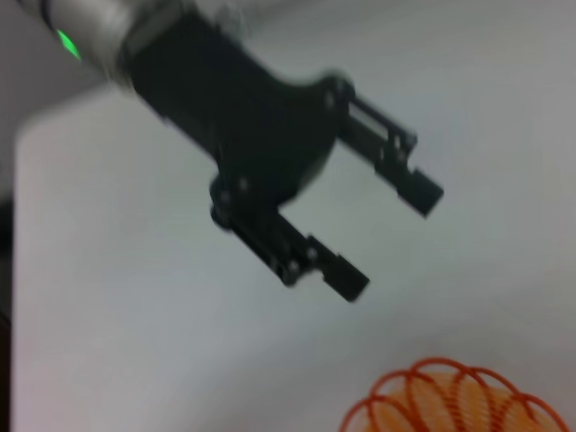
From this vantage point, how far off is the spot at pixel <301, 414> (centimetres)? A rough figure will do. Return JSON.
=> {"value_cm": 38}
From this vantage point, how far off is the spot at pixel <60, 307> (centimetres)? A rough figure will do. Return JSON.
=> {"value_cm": 49}
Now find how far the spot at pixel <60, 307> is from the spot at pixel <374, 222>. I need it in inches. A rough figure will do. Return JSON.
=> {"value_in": 10}
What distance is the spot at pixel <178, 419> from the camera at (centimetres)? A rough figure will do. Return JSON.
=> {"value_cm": 40}
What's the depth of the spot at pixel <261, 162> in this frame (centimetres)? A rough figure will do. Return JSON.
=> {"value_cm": 23}
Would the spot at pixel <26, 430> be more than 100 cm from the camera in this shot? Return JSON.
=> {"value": false}
